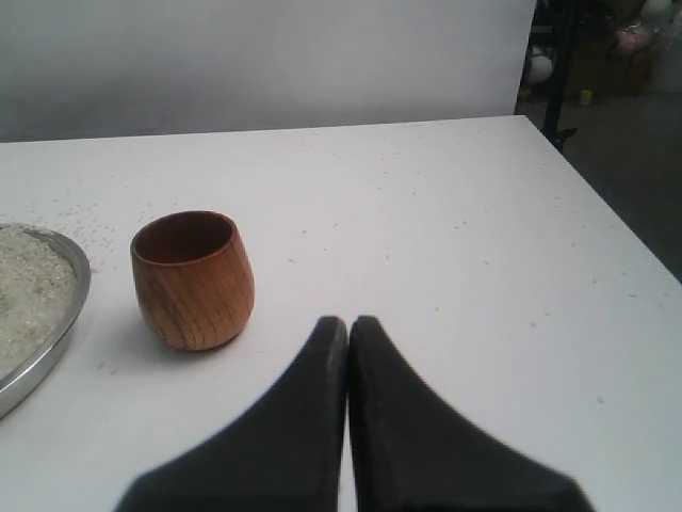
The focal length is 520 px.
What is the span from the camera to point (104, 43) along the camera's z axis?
2.112 feet

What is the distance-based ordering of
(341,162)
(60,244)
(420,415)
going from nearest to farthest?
1. (420,415)
2. (60,244)
3. (341,162)

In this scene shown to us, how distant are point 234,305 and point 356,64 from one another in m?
0.414

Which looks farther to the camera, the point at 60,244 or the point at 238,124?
the point at 238,124

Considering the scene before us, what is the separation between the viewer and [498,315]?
38.2 cm

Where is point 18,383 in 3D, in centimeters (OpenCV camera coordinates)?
(-18.4, 8.5, 30.3)

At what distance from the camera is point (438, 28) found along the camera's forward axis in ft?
2.072

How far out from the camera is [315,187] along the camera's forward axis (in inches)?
21.80

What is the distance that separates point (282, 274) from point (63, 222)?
23.7 centimetres

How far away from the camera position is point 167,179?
0.578 metres

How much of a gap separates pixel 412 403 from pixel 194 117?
67.8 centimetres

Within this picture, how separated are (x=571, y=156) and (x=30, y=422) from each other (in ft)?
7.676

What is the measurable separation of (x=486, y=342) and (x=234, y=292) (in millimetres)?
173

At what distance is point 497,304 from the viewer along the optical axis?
39.2cm

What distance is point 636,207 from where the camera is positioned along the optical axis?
1909mm

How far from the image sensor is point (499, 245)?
0.455m

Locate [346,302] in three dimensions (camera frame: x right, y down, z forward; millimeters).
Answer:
(5, 51, 399)

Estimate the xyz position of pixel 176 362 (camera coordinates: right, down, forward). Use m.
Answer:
(-0.110, 0.085, 0.354)

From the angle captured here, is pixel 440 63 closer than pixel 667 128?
Yes

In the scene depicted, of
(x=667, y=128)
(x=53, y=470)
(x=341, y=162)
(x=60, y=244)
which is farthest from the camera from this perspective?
(x=667, y=128)

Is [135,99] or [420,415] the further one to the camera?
[135,99]

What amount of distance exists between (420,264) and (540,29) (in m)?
3.053

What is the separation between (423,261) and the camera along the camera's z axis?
43.8cm
